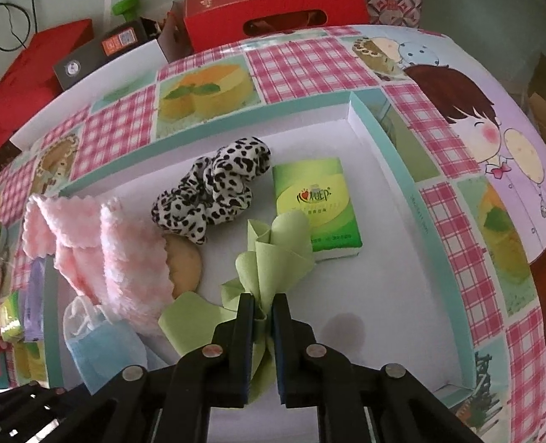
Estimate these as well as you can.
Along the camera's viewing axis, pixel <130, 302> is 5.2 in out.
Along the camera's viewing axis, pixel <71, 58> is 10.5 in out.
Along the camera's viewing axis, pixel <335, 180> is 6.2 in out.
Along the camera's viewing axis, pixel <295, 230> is 5.3 in out.
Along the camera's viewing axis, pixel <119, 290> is 5.1 in out.
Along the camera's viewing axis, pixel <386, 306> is 5.6 in out.
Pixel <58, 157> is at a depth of 10.6 in.
